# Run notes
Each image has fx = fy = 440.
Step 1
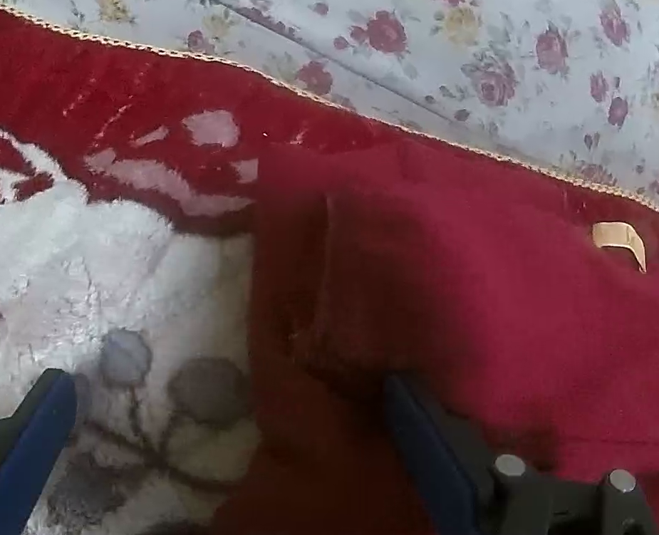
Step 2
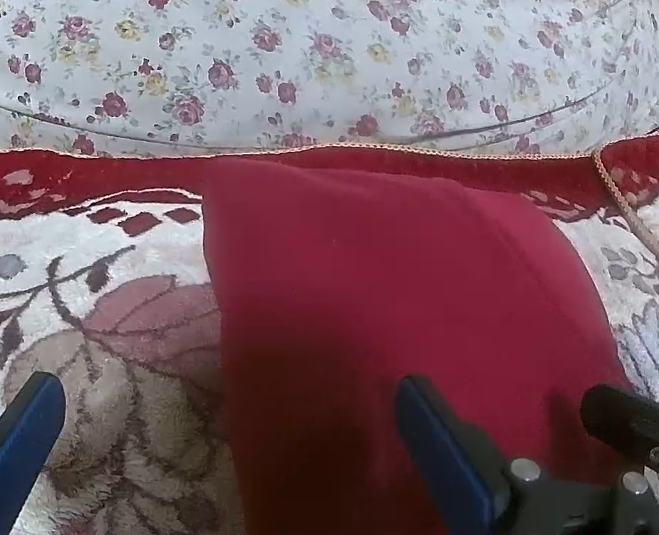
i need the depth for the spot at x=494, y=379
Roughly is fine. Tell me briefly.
Close to 0.15 metres.
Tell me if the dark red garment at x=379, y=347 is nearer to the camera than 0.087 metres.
No
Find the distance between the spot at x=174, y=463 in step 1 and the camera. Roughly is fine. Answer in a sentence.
Its depth is about 0.12 metres.
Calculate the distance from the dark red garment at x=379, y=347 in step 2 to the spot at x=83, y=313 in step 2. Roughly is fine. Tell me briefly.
About 0.17 metres apart.
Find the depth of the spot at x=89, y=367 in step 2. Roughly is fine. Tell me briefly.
Roughly 0.19 metres from the viewpoint.
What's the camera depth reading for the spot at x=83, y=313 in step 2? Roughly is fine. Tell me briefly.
About 0.21 metres from the camera.
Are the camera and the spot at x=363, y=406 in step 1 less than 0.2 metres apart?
Yes
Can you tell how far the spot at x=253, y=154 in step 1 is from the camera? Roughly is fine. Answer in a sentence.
I'd estimate 0.21 metres.
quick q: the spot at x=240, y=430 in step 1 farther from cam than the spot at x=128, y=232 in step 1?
No
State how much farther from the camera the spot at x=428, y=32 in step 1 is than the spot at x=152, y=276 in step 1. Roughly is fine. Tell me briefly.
0.09 metres farther.
